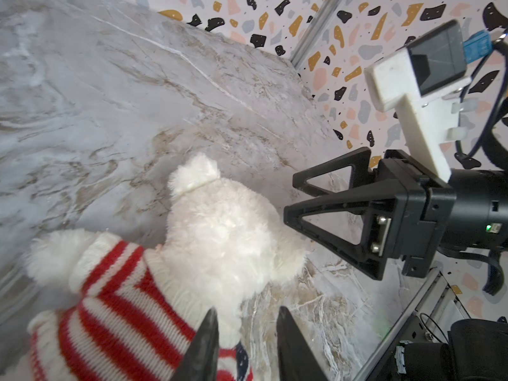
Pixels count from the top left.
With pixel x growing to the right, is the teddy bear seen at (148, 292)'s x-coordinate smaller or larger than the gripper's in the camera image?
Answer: smaller
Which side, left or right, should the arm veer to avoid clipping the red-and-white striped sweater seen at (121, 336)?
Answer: right
